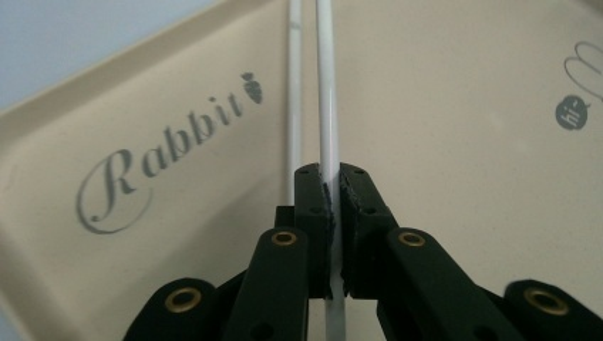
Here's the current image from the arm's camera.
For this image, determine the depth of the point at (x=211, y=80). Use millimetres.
approximately 163 mm
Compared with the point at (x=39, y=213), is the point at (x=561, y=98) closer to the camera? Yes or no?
no
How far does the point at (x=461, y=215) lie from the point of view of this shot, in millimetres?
approximately 153 mm
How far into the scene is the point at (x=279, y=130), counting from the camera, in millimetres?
approximately 157 mm
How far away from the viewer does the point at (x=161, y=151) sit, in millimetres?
approximately 144 mm
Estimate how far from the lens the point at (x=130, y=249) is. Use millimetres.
approximately 126 mm
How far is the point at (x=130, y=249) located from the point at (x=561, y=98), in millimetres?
approximately 257 mm
